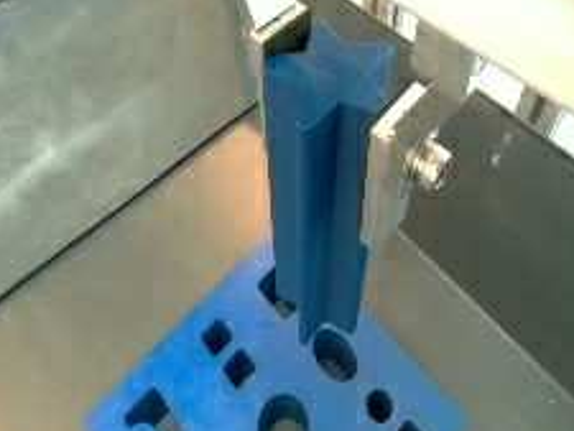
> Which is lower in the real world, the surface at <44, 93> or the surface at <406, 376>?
the surface at <406, 376>
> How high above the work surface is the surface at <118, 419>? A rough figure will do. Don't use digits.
five centimetres
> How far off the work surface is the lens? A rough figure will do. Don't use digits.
thirty-eight centimetres
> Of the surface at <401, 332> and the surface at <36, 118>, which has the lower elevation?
the surface at <401, 332>
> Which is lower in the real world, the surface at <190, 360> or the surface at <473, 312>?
the surface at <473, 312>
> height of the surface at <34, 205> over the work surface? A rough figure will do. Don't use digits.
four centimetres
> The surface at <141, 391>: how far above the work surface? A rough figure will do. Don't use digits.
five centimetres
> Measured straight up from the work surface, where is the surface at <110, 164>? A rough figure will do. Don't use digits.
three centimetres
